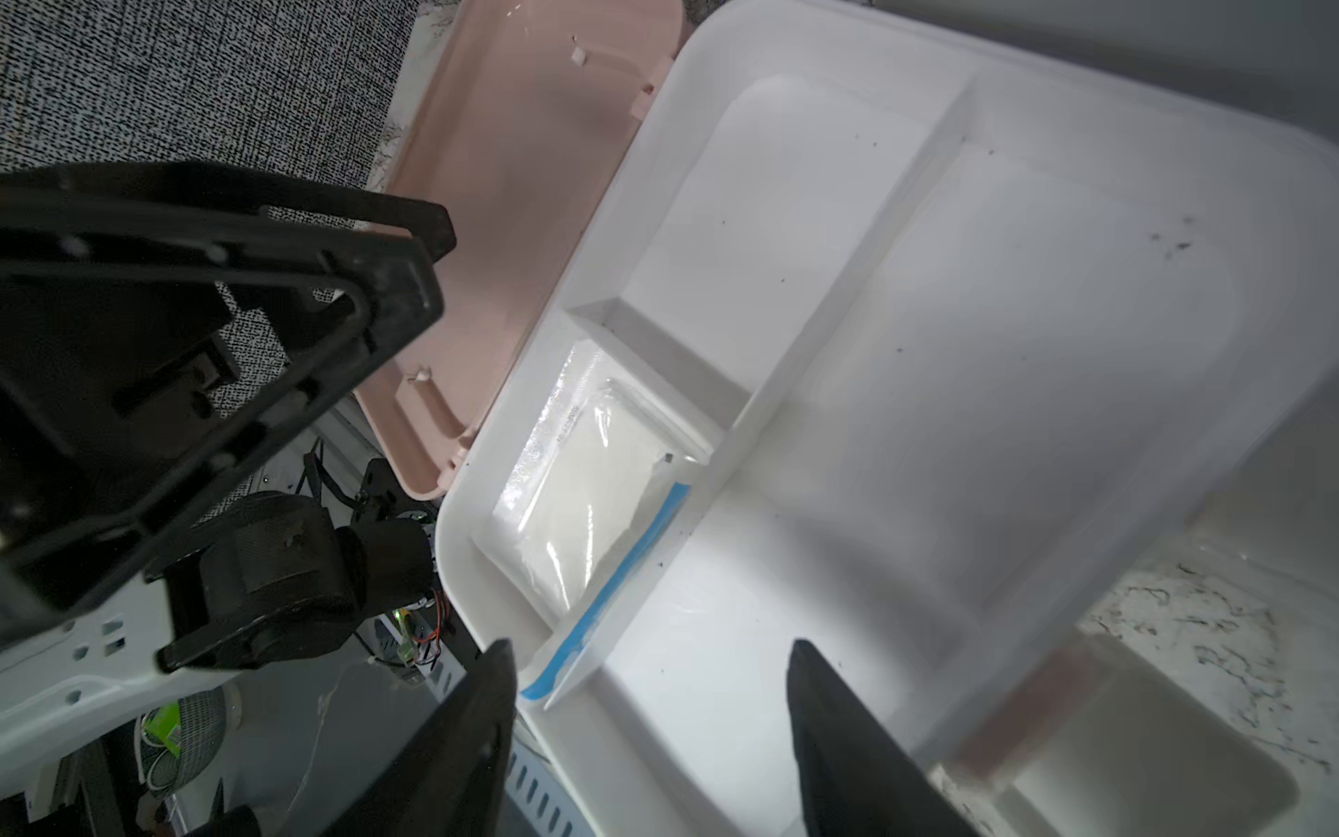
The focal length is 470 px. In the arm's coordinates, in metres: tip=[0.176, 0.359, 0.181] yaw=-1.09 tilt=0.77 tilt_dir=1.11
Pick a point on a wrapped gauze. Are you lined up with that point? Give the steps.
Wrapped gauze: pixel (593, 493)
Spot straight below the gripper: (752, 603)
Error right in the image ~ -0.059 m
Error up in the image ~ 0.031 m
Image right, in the arm's axes = (cos(yaw), sin(yaw)) = (cos(-1.09), sin(-1.09)) = (0.462, -0.887)
Image up, in the arm's axes = (-sin(yaw), cos(yaw)) = (0.887, 0.462)
Move = error right * image right + error up * image up = -0.059 * (0.462, -0.887) + 0.031 * (0.887, 0.462) = (0.000, 0.067) m
Target = tip + move = (0.176, 0.359) + (0.000, 0.067) = (0.176, 0.426) m
Length of the move = sqrt(0.000**2 + 0.067**2) = 0.067 m
Lined up (within 0.02 m)? 0.067 >= 0.02, so no
